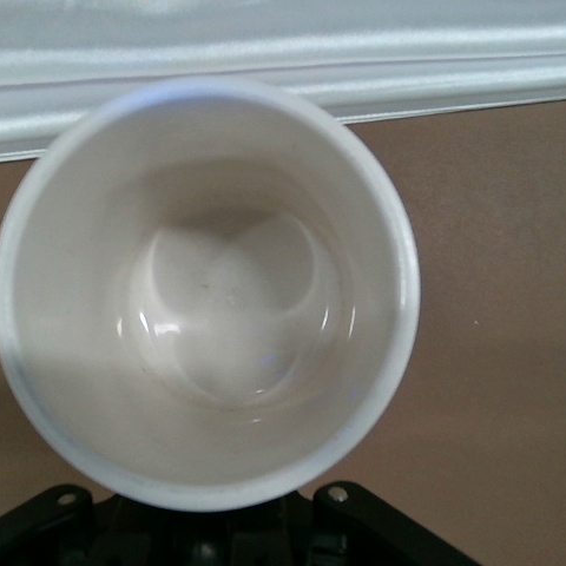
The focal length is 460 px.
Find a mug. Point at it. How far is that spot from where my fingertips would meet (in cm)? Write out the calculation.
Where the fingertips would meet: pixel (215, 451), depth: about 16.4 cm
Mug: pixel (204, 295), depth: about 19.1 cm
Forward = object depth - fingertip depth = 19.1 - 16.4 = 2.7 cm
Right of the fingertips: about -0.6 cm
Down from the fingertips: about -5.5 cm
Distance = sqrt(forward^2 + right^2 + down^2) = sqrt(2.7^2 + (-0.6)^2 + (-5.5)^2) = 6.2 cm
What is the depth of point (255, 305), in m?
0.192
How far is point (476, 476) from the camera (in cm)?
22.5
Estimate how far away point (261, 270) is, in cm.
19.3
